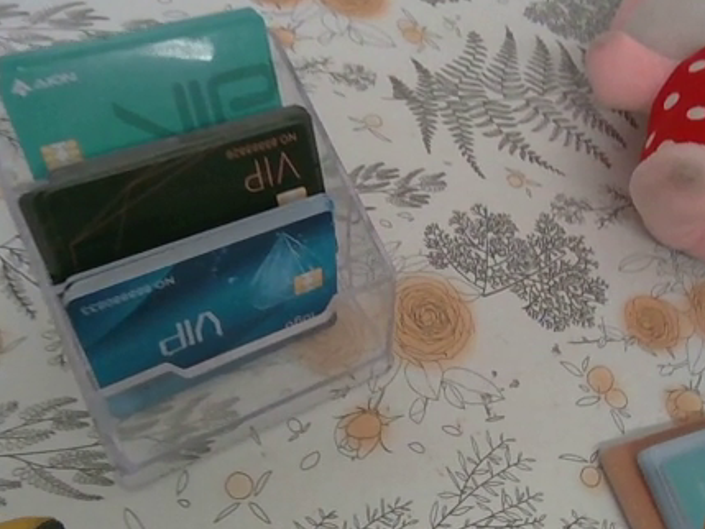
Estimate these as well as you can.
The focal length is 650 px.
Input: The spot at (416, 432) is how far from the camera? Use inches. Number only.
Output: 9.4
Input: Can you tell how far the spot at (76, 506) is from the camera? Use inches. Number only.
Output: 8.1
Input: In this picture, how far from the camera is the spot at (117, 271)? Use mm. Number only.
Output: 188
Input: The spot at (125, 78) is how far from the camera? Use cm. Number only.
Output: 21.1
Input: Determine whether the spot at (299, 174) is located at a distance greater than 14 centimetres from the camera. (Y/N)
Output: Y
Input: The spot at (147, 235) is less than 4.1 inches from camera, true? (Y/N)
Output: N
